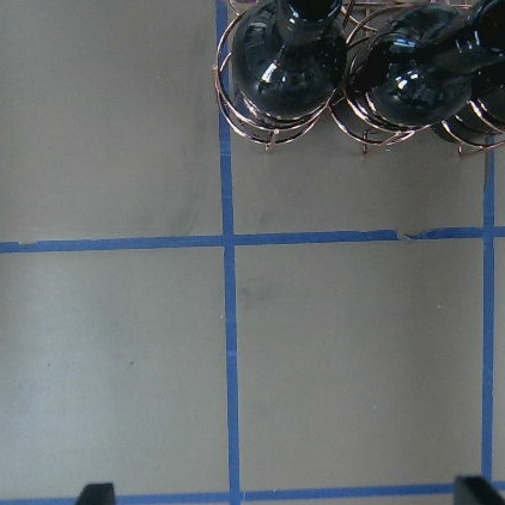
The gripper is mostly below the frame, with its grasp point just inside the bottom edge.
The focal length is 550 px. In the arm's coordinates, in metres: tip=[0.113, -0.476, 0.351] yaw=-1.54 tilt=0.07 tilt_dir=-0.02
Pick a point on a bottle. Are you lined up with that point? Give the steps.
Bottle: pixel (288, 29)
Going straight down, the gripper lands at: (253, 341)
Gap right in the picture ≈ 0.013 m
Gap up in the picture ≈ 0.177 m
Picture right, in the arm's axes = (cos(yaw), sin(yaw)) = (cos(-1.54), sin(-1.54)) = (0.031, -1.000)
Picture up, in the arm's axes = (-sin(yaw), cos(yaw)) = (1.000, 0.031)
Move = gap right · picture right + gap up · picture up = 0.013 · (0.031, -1.000) + 0.177 · (1.000, 0.031) = (0.177, -0.008) m
Goal = tip + move = (0.113, -0.476) + (0.177, -0.008) = (0.290, -0.484) m
Distance to move = √(0.177² + (-0.008)²) = 0.177 m
Lined up (within 0.02 m)? 0.177 ≥ 0.02, so no
